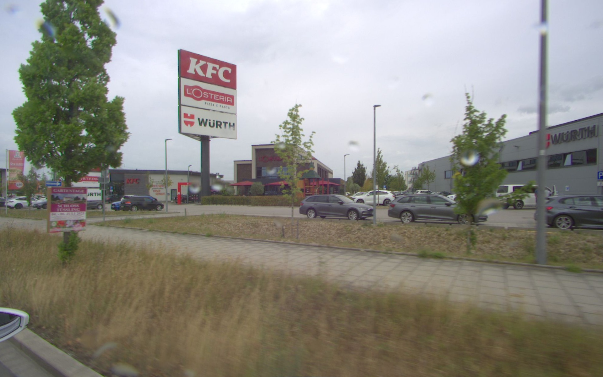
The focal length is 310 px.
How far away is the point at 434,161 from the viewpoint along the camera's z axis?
53.8 meters

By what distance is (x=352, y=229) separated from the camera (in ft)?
51.8

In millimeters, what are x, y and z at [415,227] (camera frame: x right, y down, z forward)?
(5571, 1552, 15097)

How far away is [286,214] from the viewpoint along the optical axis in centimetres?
2342

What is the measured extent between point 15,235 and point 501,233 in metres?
17.6

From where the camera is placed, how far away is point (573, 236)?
38.3 feet

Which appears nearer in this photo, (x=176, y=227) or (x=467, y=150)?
(x=467, y=150)

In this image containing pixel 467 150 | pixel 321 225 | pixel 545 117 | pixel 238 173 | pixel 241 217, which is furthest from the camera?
pixel 238 173

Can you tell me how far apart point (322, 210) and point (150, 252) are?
12570 millimetres

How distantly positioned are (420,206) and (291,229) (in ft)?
22.4

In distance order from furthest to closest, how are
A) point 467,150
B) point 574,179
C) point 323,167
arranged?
point 323,167, point 574,179, point 467,150

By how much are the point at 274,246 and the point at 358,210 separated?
9823mm

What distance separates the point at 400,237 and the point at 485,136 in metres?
5.83

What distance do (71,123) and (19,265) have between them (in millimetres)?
2788

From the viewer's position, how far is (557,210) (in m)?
12.7

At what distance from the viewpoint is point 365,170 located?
4884 centimetres

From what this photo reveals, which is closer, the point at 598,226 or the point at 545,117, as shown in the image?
the point at 545,117

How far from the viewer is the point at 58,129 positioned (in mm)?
5657

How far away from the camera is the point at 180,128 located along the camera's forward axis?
132ft

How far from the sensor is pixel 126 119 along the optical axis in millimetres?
6514

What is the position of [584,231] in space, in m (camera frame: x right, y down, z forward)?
(11.05, 1.38, 12.06)

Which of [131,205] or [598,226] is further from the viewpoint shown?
[131,205]

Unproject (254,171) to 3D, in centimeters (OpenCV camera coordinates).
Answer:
(-839, -391, 5427)
